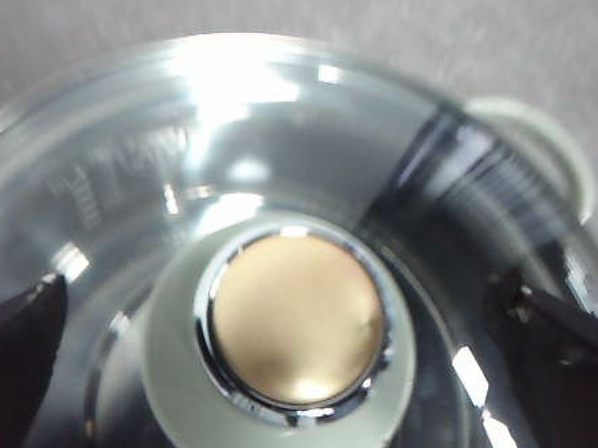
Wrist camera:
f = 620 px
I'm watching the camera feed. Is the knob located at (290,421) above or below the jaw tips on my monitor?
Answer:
below
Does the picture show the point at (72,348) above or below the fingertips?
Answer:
below
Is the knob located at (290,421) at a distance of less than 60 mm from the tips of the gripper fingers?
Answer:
yes
